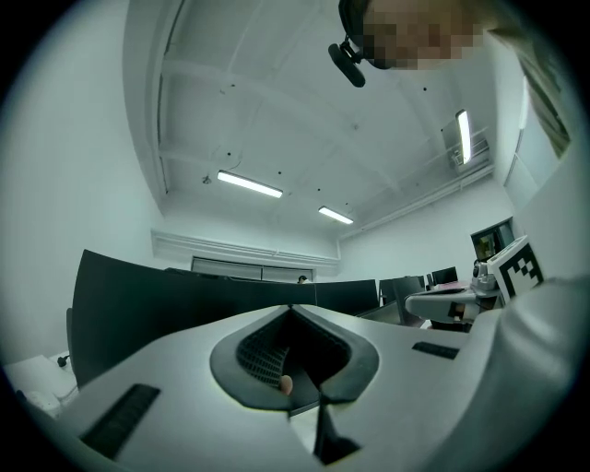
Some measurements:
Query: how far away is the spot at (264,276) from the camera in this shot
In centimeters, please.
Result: 375.1 centimeters
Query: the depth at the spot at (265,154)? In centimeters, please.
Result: 237.5 centimeters
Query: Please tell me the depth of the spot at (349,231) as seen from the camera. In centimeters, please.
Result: 454.5 centimeters
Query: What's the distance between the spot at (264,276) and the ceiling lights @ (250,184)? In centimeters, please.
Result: 248.3 centimeters
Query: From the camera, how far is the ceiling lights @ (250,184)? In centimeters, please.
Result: 228.2 centimeters
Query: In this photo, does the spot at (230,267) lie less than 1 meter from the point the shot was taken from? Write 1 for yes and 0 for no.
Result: 0
